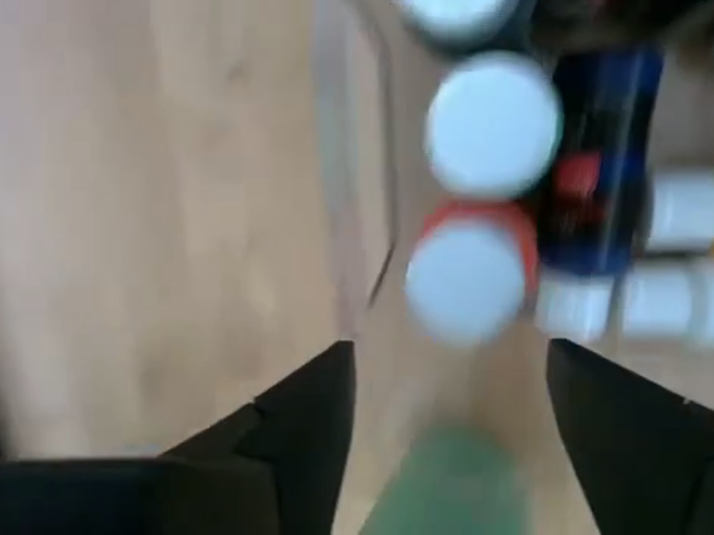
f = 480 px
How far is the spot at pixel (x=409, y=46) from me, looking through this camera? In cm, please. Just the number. 18.8
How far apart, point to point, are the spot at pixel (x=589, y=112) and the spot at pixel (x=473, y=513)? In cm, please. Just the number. 14.4
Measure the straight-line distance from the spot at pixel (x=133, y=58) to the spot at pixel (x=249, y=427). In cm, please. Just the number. 21.3
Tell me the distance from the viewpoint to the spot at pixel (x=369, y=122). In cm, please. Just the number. 20.1
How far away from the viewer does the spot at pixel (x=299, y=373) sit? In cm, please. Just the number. 8.8
